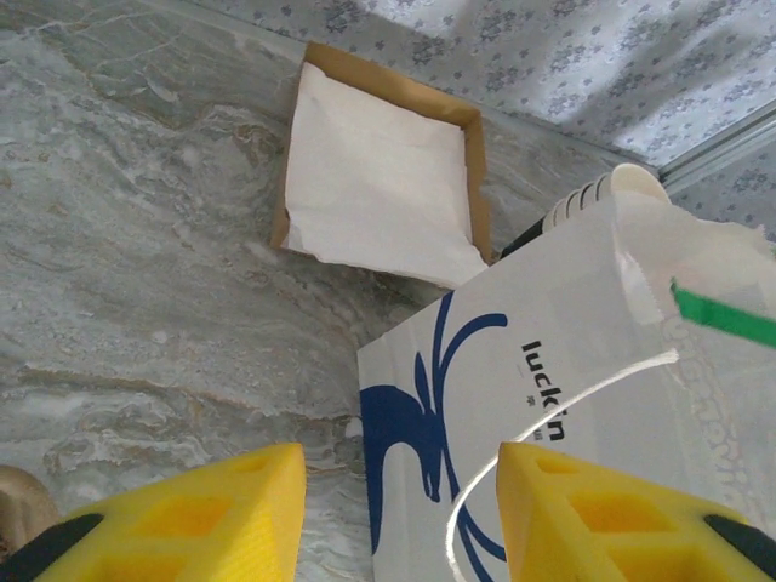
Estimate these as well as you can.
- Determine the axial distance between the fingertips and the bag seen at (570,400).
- Roughly 0.110 m
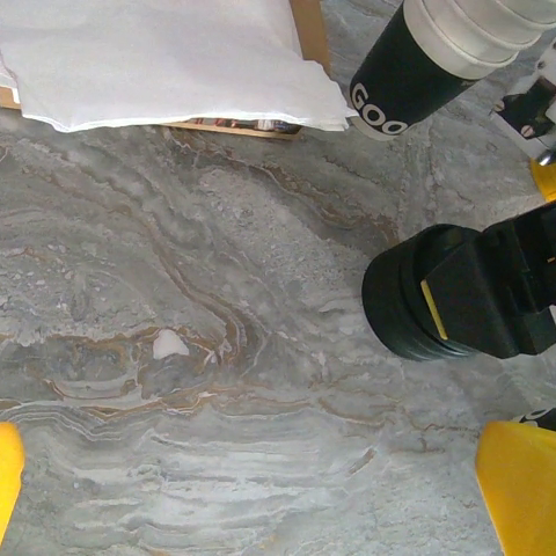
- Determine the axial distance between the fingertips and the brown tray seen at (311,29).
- Roughly 0.315 m
